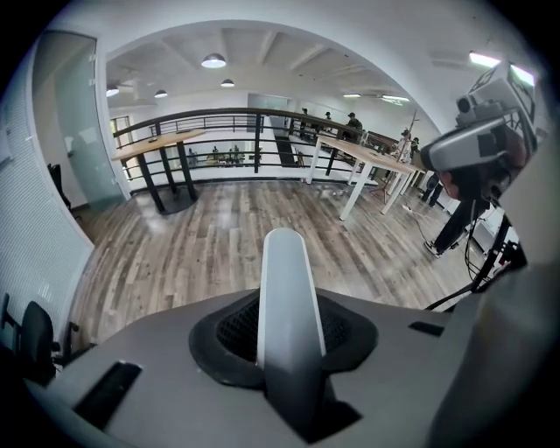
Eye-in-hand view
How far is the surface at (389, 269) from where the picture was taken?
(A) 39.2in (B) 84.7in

A

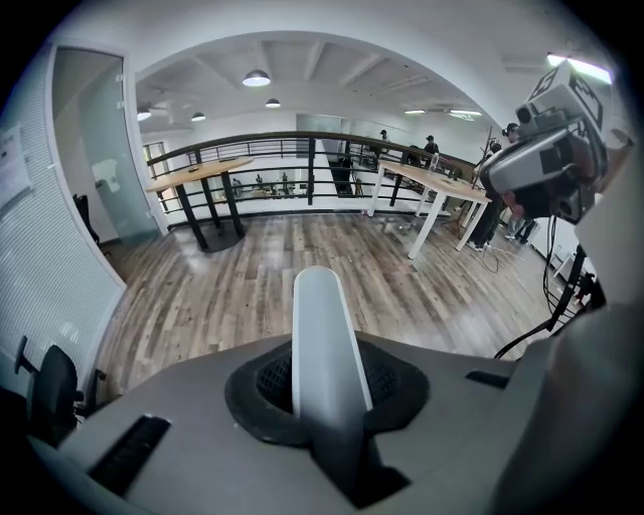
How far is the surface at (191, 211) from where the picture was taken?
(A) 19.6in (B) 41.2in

B

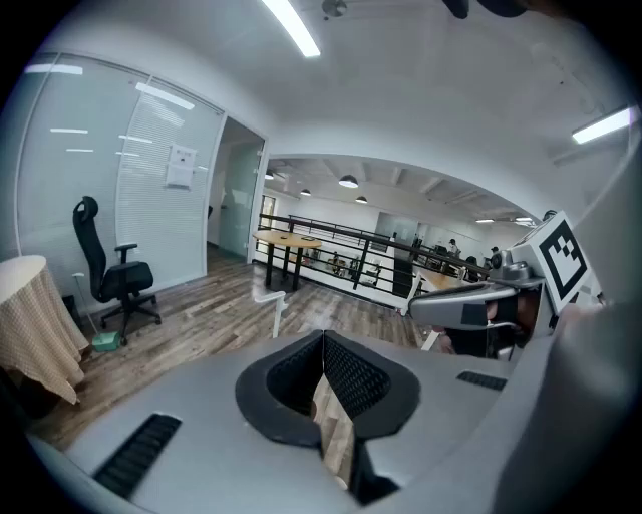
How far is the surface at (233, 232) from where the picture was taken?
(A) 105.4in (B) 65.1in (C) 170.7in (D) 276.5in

A

